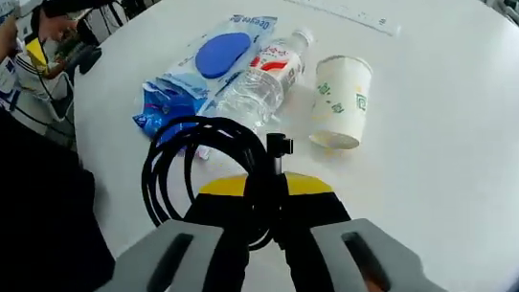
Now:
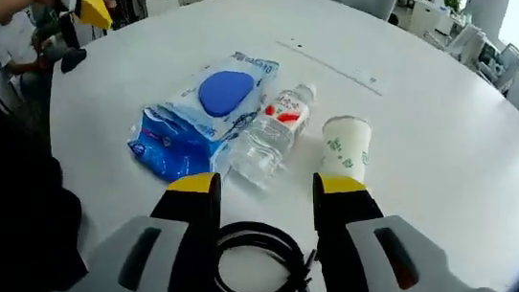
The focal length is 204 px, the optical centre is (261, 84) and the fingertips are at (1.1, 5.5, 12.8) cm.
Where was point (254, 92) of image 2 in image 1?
[250, 49]
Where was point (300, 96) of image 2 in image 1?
[292, 44]
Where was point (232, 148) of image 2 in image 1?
[218, 105]
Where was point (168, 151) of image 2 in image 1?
[166, 118]
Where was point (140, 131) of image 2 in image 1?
[143, 105]
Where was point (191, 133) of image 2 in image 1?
[185, 97]
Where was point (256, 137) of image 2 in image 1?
[240, 91]
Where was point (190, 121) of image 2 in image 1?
[185, 87]
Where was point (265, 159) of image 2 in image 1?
[251, 111]
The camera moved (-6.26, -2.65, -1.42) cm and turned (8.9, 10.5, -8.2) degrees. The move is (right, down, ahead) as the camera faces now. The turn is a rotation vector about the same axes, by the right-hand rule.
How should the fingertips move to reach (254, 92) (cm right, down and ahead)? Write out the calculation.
In image 1: (250, 49)
Lens distortion: small
Without the rotation = (250, 49) rotated by (-8.9, -10.5, 8.2) degrees = (215, 77)
Parallax in x = 215 − 254 = -39 px
Pixels from centre = 215 − 261 = -46 px
Depth = (focal length × move right − pixels from centre × move ahead) ÷ parallax = (204 × (-6.26) − (-46) × (-1.42)) ÷ (-39) = (-1277.04 − 65.32) ÷ (-39) = -1342.36 ÷ (-39) = 34.4 cm
Right of the camera = (x − centre x) × depth ÷ focal length = (254 − 261) × 34.4 ÷ 204 = -1.2 cm
Down from the camera = (y − centre y) × depth ÷ focal length = (92 − 84) × 34.4 ÷ 204 = 1.3 cm
From the fingertips = (right, down, depth) − fingertips = (-1.2, 1.3, 34.4) − (1.1, 5.5, 12.8) = (-2.3, -4.2, 21.6) cm
If I closed now, would that point be between the fingertips? no
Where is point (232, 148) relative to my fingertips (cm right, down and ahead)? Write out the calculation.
In image 1: (218, 105)
Lens distortion: small
Without the rotation = (218, 105) rotated by (-8.9, -10.5, 8.2) degrees = (170, 130)
Parallax in x = 170 − 232 = -62 px
Pixels from centre = 170 − 261 = -91 px
Depth = (focal length × move right − pixels from centre × move ahead) ÷ parallax = (204 × (-6.26) − (-91) × (-1.42)) ÷ (-62) = (-1277.04 − 129.22) ÷ (-62) = -1406.26 ÷ (-62) = 22.7 cm
Right of the camera ≈ -3.4 cm
Down from the camera ≈ 7.5 cm
From the fingertips = (right, down, depth) − fingertips = (-3.4, 7.5, 22.7) − (1.1, 5.5, 12.8) = (-4.5, 2.0, 9.9) cm
If I closed now, would that point be between the fingertips? no
